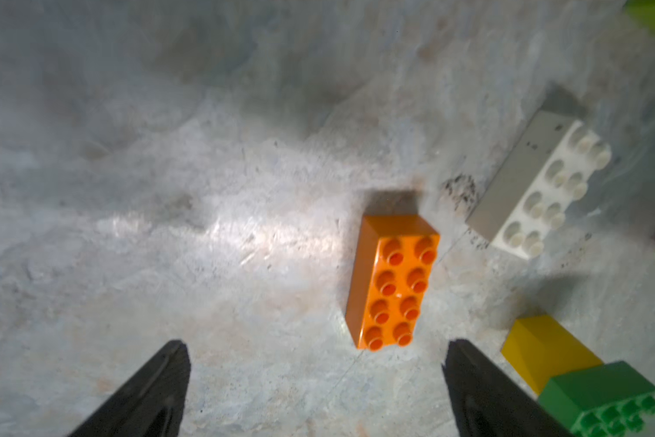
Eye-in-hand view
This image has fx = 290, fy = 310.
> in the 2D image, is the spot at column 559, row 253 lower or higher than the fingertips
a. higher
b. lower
a.
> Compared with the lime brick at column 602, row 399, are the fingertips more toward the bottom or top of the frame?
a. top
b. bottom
a.
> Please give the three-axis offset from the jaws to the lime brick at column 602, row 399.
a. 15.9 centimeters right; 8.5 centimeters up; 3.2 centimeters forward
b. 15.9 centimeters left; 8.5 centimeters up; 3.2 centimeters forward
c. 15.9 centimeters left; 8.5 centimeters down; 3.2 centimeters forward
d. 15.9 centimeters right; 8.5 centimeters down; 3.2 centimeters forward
d.
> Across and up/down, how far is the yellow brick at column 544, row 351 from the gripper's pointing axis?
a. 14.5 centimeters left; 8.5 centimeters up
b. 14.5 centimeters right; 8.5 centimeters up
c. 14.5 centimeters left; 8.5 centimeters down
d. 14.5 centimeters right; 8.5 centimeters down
d.
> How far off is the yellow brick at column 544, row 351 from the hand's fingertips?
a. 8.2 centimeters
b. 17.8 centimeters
b.
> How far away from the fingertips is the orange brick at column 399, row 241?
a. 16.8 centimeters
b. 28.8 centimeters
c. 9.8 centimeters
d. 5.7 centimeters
d.
